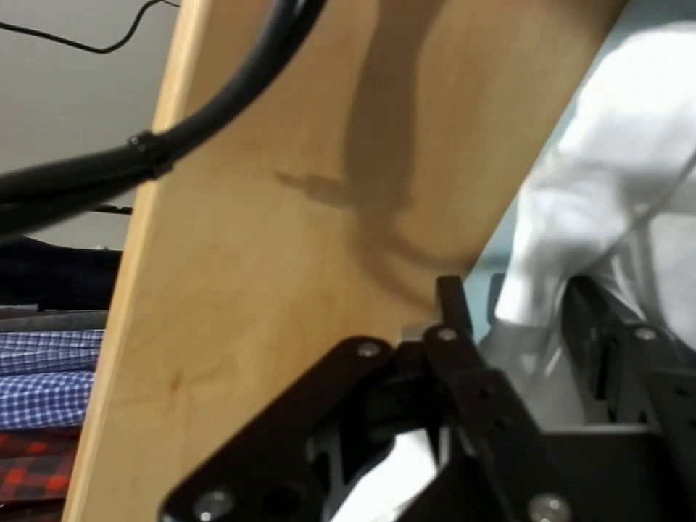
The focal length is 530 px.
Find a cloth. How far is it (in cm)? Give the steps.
Pixel: (39, 399)
Edges: (22, 374), (25, 428)
Apparent span = sqrt((25 - 22)^2 + (428 - 374)^2) = 54 px
Real span: about 6.6 cm
Distance from the camera = focal length * real span / apparent span = 530 * 6.6 / 54 = 64.8 cm
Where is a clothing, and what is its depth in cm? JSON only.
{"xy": [17, 352], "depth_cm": 68.9}
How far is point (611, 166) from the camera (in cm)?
14.1
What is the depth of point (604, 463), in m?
0.089
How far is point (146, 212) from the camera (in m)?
0.150
